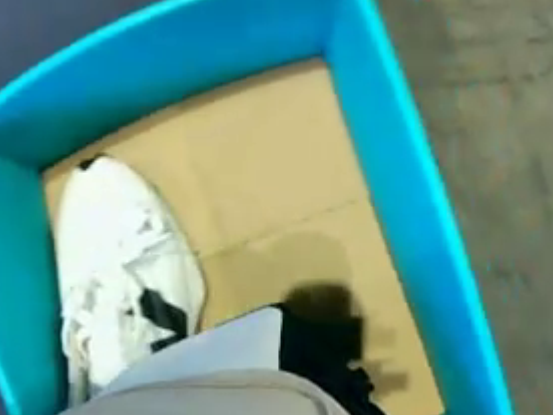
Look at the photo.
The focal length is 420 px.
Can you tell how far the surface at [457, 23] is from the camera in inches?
48.5
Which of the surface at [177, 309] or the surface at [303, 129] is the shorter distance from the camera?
surface at [177, 309]
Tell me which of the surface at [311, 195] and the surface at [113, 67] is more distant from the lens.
surface at [311, 195]
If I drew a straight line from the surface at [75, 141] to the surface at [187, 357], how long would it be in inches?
11.9
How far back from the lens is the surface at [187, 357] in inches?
4.9
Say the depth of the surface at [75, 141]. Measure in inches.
14.0
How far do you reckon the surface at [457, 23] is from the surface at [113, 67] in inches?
50.4
